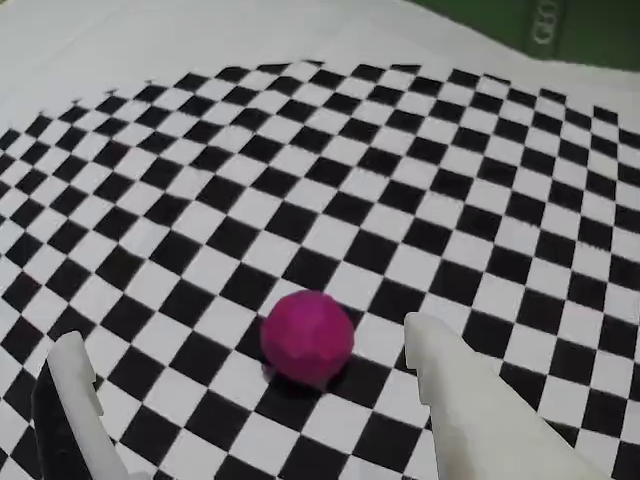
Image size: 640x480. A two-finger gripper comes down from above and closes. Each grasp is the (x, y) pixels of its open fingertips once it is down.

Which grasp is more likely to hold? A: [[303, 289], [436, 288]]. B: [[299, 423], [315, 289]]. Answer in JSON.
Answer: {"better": "B", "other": "misses"}

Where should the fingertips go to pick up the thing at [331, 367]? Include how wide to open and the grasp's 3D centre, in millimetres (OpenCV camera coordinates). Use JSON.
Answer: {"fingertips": [[236, 355], [380, 348]], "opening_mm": 54, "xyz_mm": [-19, 44, 201]}

